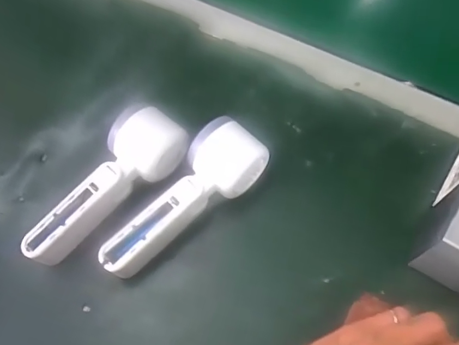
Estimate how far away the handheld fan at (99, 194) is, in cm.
37.7
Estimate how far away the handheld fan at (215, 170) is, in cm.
37.3
